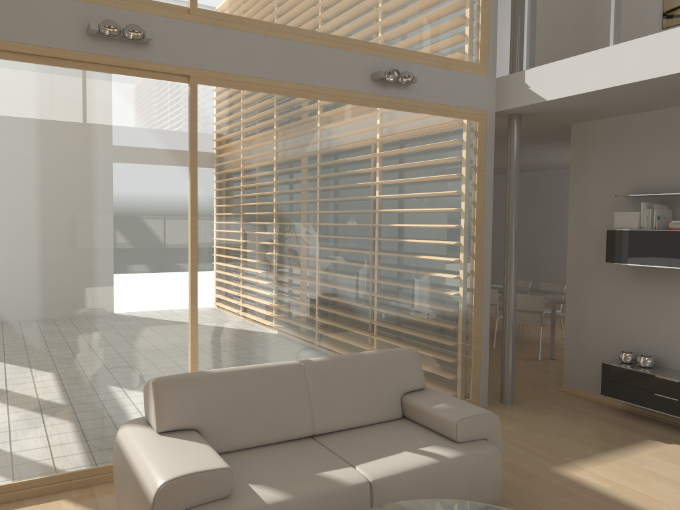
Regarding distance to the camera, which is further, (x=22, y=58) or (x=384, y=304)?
(x=384, y=304)

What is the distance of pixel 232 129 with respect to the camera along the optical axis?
4.08 meters

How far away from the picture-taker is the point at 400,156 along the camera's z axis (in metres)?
4.81

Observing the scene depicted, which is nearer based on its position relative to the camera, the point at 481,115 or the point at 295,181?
the point at 295,181

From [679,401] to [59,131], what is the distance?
16.3 feet

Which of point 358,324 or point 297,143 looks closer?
point 297,143

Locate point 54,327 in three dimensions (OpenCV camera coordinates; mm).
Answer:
(-1748, 441, 3601)

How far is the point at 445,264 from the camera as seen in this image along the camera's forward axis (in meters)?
5.12

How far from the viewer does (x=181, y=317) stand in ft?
13.1

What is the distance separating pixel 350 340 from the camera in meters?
4.66

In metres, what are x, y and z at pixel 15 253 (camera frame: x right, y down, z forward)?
(-1.92, -0.01, 3.48)

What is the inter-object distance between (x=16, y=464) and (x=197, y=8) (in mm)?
3088

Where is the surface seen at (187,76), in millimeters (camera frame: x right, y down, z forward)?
(-1017, -1194, 3929)

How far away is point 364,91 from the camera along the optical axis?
4.60 meters

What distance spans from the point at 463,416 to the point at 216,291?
6.04ft

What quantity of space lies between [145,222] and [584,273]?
13.8 feet

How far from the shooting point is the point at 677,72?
153 inches

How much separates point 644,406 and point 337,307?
2761 millimetres

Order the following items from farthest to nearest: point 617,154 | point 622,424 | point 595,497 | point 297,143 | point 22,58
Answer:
point 617,154
point 622,424
point 297,143
point 595,497
point 22,58

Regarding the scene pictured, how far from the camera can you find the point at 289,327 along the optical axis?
439cm

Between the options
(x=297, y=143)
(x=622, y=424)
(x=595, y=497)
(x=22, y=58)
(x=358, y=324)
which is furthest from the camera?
(x=622, y=424)

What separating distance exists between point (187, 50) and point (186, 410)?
91.4 inches

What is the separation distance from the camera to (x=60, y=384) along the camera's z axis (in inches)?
143
